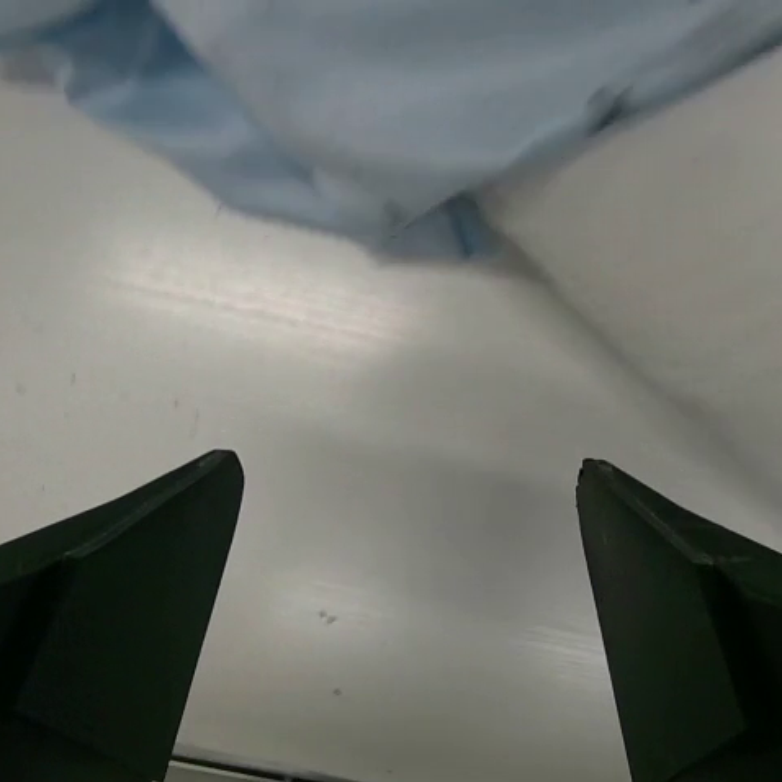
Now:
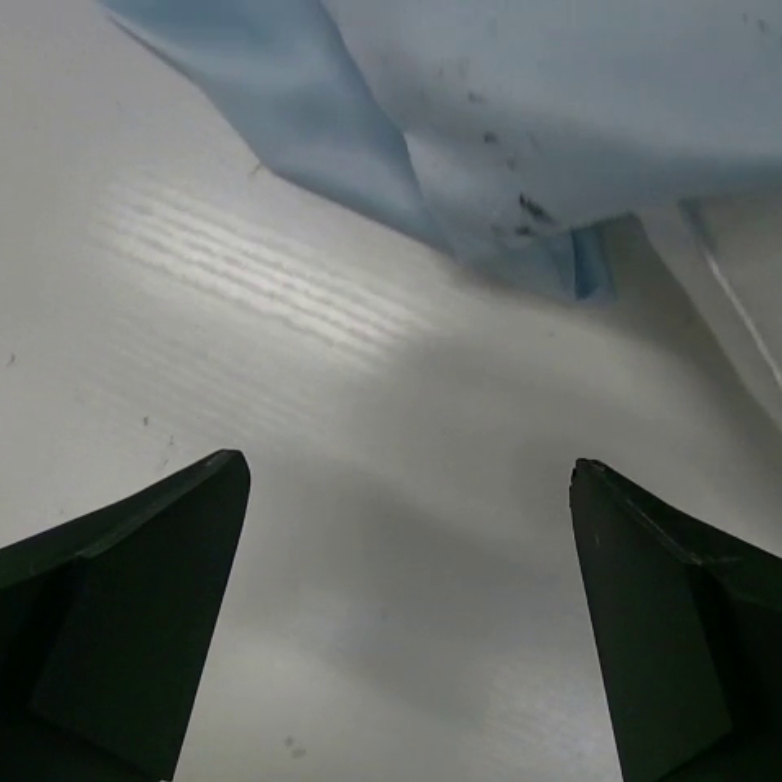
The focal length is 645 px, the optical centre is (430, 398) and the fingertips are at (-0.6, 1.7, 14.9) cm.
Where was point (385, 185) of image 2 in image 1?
[306, 204]
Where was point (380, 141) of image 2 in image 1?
[300, 173]
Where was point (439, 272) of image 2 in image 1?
[360, 257]
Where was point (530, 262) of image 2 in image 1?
[422, 237]
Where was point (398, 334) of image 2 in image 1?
[344, 308]
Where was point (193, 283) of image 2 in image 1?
[190, 299]
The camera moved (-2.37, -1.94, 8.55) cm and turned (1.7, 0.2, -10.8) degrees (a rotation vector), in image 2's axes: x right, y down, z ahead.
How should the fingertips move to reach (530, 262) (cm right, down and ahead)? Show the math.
Same point in image 1: (422, 237)
Lens distortion: small
Corrected for the turn = (422, 237) rotated by (-1.7, -0.2, 10.8) degrees = (448, 258)
Shift in x = 448 - 530 = -82 px
Pixels from centre = 448 - 430 = 18 px
Depth = (focal length * move right - pixels from centre * move ahead) / shift = (645 * (-2.37) - 18 * 8.55) / (-82) = (-1528.65 - 153.9) / (-82) = -1682.55 / (-82) = 20.5 cm
Right of the camera = (x - centre x) * depth / focal length = (530 - 430) * 20.5 / 645 = 3.2 cm
Down from the camera = (y - centre y) * depth / focal length = (262 - 398) * 20.5 / 645 = -4.3 cm
From the fingertips = (right, down, depth) - fingertips = (3.2, -4.3, 20.5) - (-0.6, 1.7, 14.9) = (3.8, -6.0, 5.6) cm
Between the fingers? no
